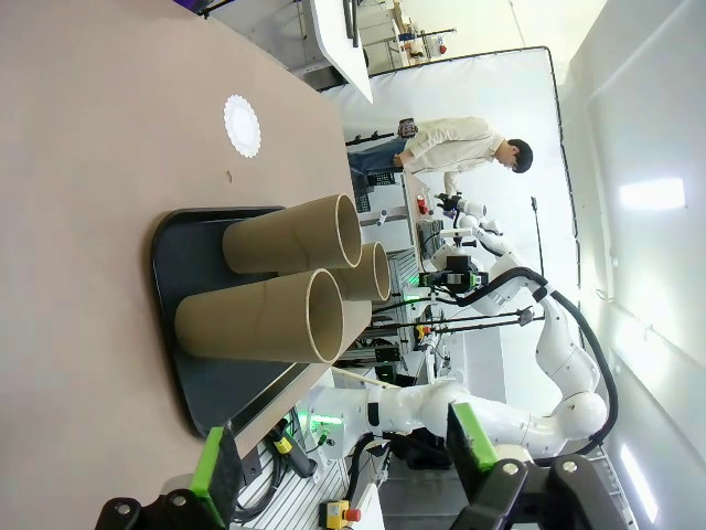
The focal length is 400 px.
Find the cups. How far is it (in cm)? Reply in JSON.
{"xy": [266, 320], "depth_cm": 33.4}
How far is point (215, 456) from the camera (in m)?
0.102
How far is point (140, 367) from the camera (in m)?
0.326
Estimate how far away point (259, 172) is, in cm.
58.6
